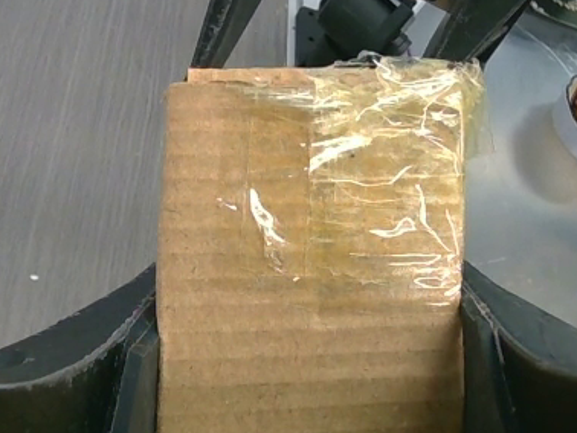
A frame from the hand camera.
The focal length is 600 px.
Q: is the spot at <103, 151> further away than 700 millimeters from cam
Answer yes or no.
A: no
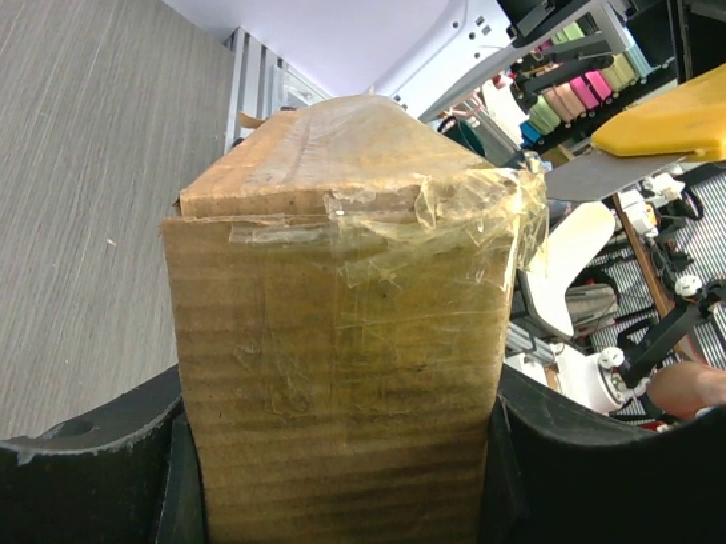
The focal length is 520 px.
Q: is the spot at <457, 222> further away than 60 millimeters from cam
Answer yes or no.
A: yes
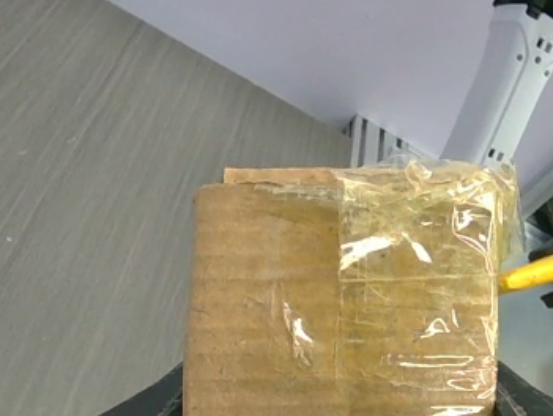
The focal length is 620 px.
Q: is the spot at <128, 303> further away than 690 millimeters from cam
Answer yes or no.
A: no
